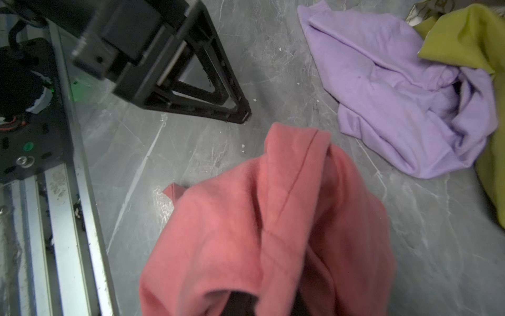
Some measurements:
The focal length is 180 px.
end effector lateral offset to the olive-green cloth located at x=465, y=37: 23.3 centimeters right.
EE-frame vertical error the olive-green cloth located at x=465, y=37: 10.8 centimeters up.
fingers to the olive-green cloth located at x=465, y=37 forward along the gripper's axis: 16.9 centimeters.
